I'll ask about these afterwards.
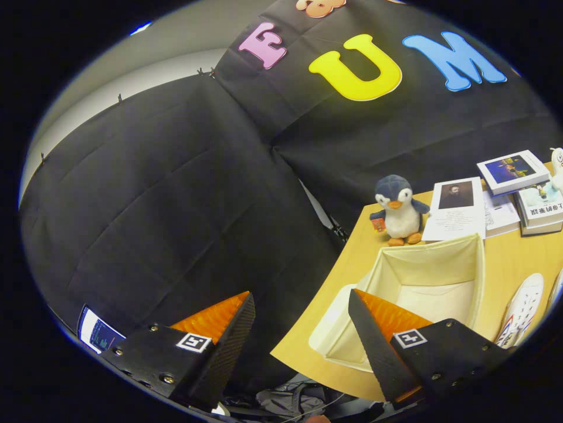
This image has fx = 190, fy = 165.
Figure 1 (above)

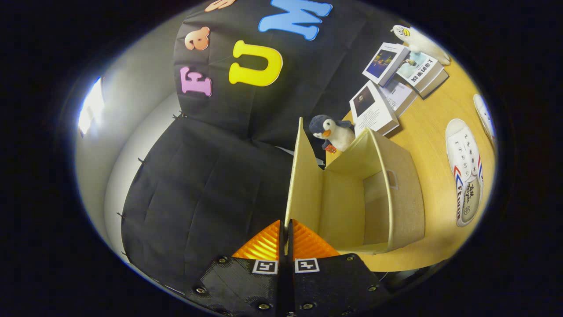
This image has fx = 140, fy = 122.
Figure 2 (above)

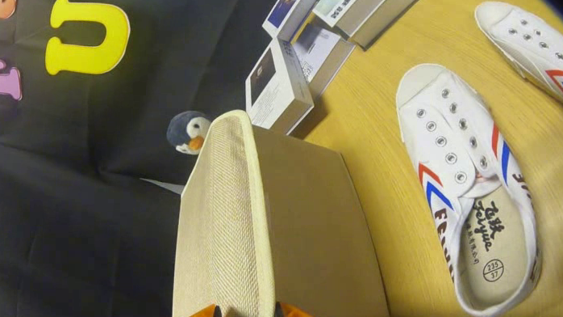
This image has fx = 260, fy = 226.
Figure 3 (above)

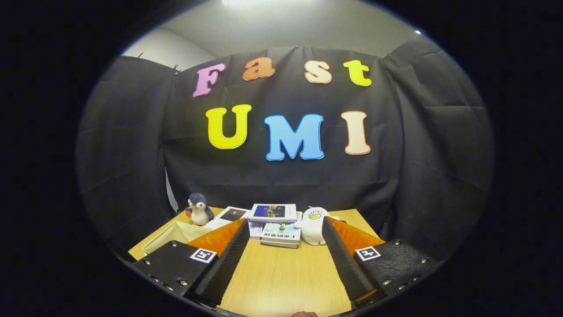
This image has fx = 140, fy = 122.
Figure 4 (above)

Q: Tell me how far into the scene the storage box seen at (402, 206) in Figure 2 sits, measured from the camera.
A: 0.154m
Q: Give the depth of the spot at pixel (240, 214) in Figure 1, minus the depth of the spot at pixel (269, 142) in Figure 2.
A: -0.333m
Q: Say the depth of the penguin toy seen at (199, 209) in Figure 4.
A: 0.595m
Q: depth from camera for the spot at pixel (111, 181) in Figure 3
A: 0.991m
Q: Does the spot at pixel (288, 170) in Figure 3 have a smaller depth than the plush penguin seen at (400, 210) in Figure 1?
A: yes
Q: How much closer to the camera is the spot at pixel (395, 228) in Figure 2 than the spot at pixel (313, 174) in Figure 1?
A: 0.905m
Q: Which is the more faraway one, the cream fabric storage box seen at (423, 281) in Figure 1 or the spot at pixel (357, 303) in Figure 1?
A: the cream fabric storage box seen at (423, 281) in Figure 1
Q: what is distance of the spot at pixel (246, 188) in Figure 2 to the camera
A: 0.959m
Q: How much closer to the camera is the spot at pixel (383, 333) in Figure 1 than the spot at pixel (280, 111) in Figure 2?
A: 0.833m
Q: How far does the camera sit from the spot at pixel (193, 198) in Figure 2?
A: 0.782m
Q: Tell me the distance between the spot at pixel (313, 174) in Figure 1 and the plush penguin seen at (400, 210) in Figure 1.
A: 0.652m
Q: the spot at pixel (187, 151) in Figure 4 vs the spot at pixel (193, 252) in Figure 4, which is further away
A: the spot at pixel (187, 151) in Figure 4
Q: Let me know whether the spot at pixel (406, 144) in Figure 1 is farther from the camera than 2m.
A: no
